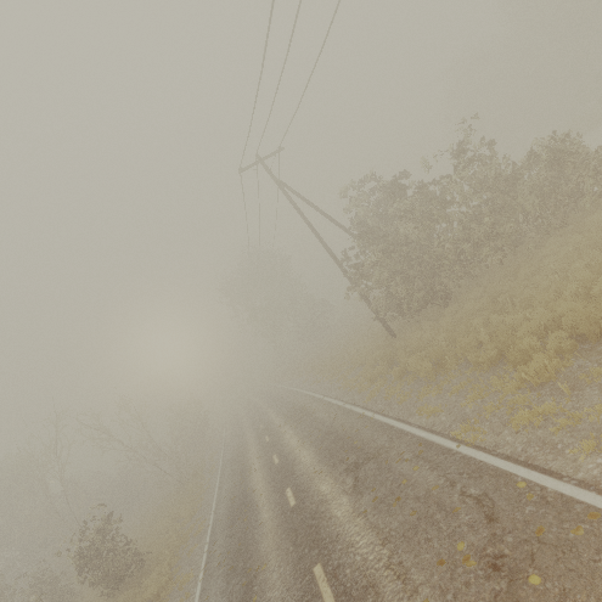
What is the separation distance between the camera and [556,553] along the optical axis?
4352 mm

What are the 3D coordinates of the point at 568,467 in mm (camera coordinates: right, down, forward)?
(3949, 2457, 5475)

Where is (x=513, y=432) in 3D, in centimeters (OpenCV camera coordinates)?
(403, 248, 708)

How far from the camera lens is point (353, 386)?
18.2 m

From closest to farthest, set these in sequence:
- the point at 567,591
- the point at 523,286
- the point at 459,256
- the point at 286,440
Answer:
the point at 567,591
the point at 523,286
the point at 459,256
the point at 286,440

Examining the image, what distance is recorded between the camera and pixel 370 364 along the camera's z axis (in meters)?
18.6

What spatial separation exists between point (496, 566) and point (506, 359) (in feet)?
16.8

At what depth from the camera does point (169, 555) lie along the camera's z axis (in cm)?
1585

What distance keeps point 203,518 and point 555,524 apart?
17.2m

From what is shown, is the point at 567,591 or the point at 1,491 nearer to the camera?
the point at 567,591

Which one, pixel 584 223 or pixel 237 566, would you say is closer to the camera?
pixel 237 566

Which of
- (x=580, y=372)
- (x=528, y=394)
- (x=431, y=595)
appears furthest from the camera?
(x=528, y=394)

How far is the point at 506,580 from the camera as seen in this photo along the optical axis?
4.50m

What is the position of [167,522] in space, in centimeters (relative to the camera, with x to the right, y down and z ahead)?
(-741, 1240, 2179)

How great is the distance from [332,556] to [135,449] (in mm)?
25508

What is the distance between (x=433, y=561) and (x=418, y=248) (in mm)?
14776

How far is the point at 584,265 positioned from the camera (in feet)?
35.3

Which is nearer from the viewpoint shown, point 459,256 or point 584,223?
point 584,223

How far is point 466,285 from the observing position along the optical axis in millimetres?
18181

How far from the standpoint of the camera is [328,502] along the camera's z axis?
31.3ft

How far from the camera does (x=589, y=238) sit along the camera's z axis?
11314 mm
